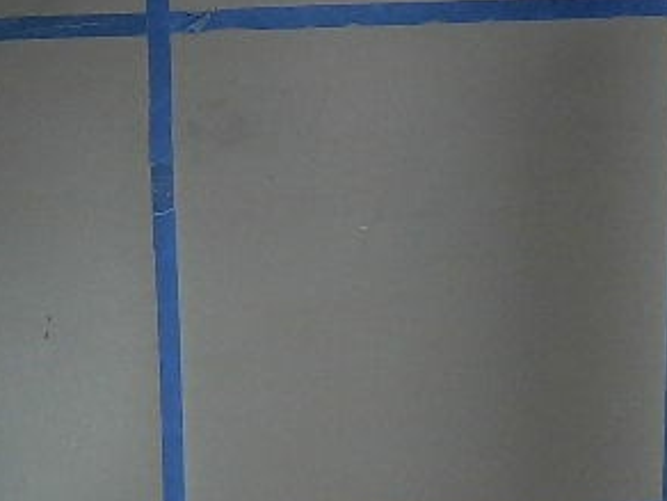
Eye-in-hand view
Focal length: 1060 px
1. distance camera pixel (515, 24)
484 millimeters
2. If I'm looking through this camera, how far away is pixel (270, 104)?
473 millimeters
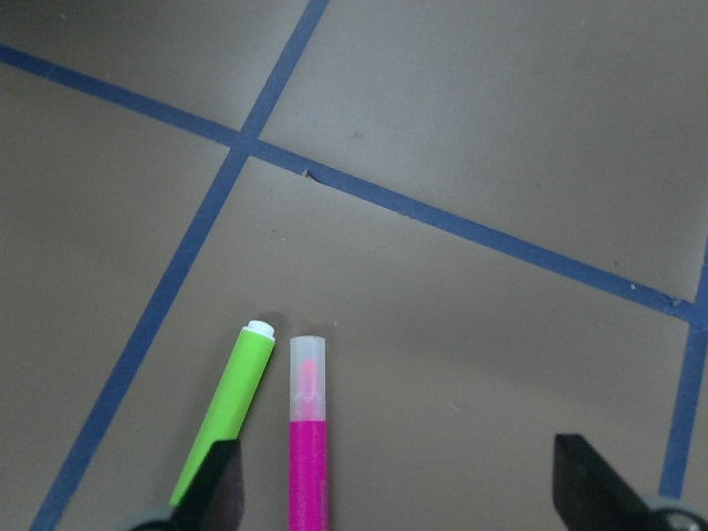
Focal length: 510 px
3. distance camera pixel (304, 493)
207 millimeters
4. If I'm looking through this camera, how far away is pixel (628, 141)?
272 millimeters
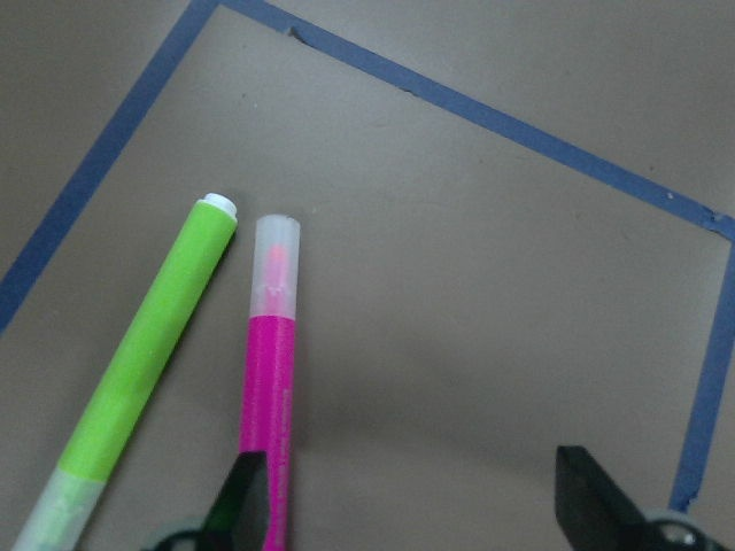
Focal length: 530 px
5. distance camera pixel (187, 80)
208 millimeters
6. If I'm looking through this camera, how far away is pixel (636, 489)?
186 millimeters
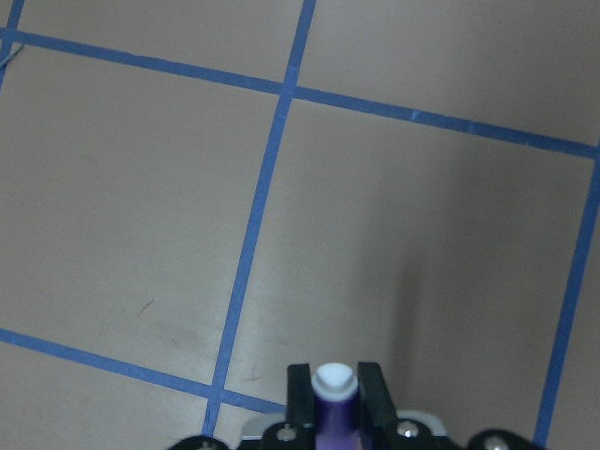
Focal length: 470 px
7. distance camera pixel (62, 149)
380 millimeters
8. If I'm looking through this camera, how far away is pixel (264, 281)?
360 millimeters
